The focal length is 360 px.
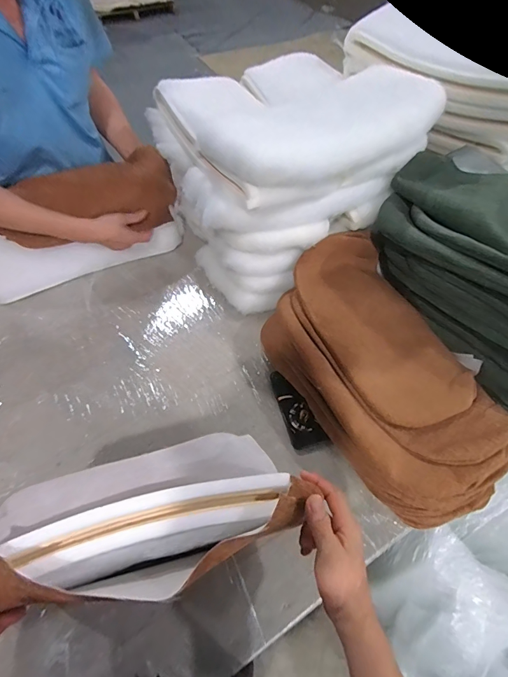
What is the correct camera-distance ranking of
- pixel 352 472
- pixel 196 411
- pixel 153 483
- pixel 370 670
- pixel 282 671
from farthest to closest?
pixel 282 671 > pixel 196 411 > pixel 352 472 > pixel 153 483 > pixel 370 670

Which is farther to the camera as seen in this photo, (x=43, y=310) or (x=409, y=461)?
(x=43, y=310)

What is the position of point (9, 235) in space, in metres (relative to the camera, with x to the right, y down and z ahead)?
(-0.516, -0.218, 0.762)

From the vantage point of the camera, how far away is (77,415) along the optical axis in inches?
28.17

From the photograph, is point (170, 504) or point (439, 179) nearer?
point (170, 504)

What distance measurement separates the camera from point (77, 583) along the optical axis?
39.8 cm

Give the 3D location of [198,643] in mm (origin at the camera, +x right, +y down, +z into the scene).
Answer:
(-79, 434, 514)

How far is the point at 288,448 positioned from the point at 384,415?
0.18m

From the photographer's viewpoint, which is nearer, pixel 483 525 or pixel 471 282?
pixel 471 282

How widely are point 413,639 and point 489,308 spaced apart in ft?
2.54

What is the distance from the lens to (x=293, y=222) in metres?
0.69

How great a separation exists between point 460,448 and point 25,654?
69.9 centimetres

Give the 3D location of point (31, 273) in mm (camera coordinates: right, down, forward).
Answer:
(-519, -151, 844)

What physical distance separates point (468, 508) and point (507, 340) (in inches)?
11.41

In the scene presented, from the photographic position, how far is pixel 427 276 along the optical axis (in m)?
0.69

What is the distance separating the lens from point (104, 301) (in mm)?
867

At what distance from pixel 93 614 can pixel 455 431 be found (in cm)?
62.4

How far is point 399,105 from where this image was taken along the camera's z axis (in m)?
0.65

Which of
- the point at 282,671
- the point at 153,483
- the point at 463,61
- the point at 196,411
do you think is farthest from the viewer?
the point at 282,671

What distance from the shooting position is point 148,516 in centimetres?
41.8

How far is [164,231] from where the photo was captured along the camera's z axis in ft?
2.97

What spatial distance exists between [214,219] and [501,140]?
23.03 inches

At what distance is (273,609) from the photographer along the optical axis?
0.54 metres
